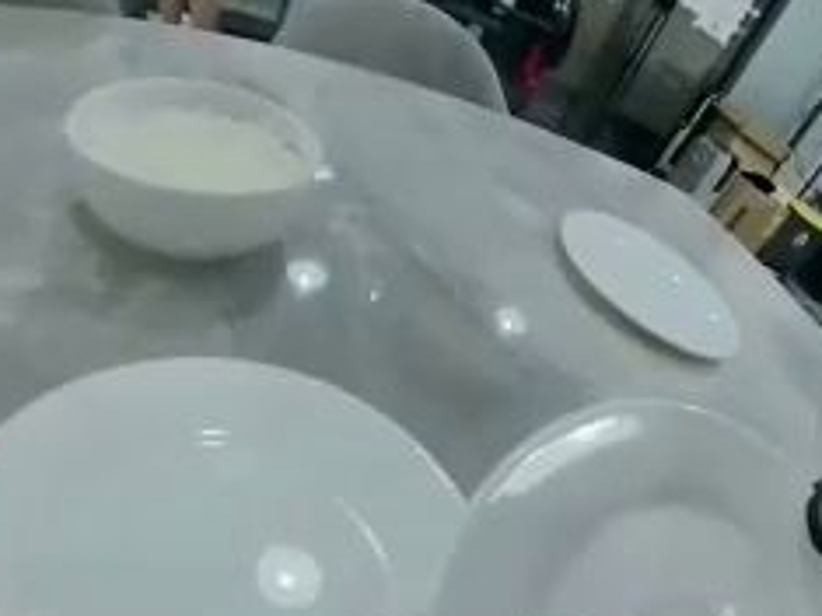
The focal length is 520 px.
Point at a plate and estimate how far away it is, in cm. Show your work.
Position in the image: (645, 281)
Edges: (566, 217), (735, 352)
Apparent size = √((735 − 566)² + (352 − 217)²) = 216 px
True size ≈ 16.0 cm
Distance from the camera = focal length × true size / apparent size = 520 × 16.0 / 216 = 38.5 cm
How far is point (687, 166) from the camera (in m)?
3.287
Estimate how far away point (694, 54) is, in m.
3.195
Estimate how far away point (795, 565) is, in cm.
13.9
